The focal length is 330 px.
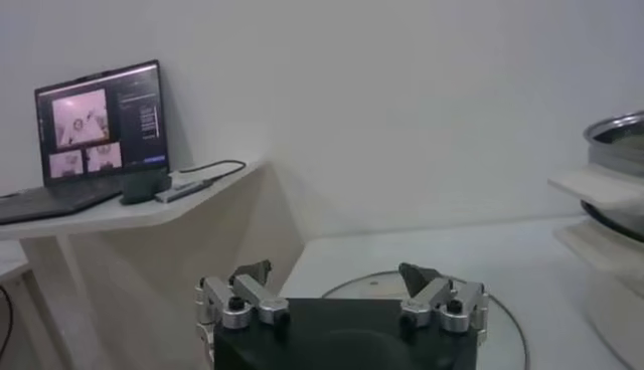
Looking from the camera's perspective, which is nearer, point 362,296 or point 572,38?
point 362,296

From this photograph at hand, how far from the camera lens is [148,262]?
90.7 cm

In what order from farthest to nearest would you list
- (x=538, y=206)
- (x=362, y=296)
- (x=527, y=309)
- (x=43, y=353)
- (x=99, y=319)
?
(x=43, y=353), (x=99, y=319), (x=538, y=206), (x=362, y=296), (x=527, y=309)

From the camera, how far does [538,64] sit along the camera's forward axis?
584 millimetres

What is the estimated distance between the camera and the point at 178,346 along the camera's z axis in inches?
38.13

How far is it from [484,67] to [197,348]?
3.336 ft

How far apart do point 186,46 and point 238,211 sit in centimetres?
38.8

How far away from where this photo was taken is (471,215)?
2.207 ft

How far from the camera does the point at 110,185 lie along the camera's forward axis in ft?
2.087

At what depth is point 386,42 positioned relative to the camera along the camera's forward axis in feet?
2.071

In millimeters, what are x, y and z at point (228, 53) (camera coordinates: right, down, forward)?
(-203, -284, 706)

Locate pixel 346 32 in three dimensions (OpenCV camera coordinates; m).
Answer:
(0.045, -0.299, 0.643)

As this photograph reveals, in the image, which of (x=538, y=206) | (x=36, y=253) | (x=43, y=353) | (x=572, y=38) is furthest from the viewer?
(x=43, y=353)

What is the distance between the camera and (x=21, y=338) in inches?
41.50

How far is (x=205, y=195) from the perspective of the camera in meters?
0.495

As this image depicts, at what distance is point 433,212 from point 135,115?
0.695 metres

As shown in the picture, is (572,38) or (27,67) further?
(27,67)

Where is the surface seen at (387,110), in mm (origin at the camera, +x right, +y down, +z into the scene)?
(128, -152, 661)

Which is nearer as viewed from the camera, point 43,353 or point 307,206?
point 307,206

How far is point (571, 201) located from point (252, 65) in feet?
2.259

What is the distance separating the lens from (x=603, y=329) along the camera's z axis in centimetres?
34.3

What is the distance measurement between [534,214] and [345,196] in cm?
37.7

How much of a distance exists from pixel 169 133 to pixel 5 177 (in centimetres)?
57.8
